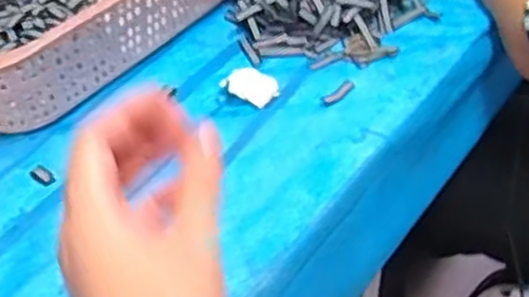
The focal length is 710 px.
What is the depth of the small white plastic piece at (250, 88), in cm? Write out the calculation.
Endpoints: (229, 74), (276, 98)
Real size ≈ 4.7 cm
Size in the image = √((276 - 229)² + (98 - 74)²) = 53 px
Distance from the camera = focal length · real size / size in the image = 710 · 4.7 / 53 = 63.0 cm
